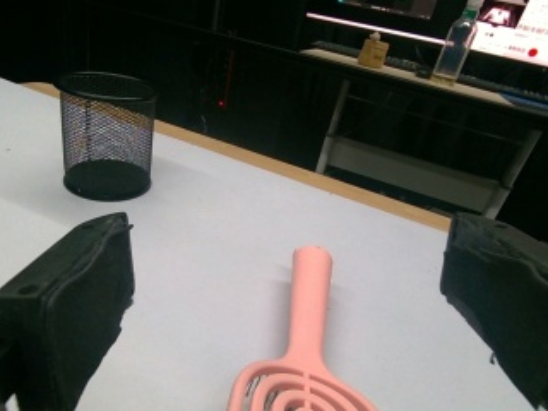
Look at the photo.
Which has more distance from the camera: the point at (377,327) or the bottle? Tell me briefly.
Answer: The bottle is deeper.
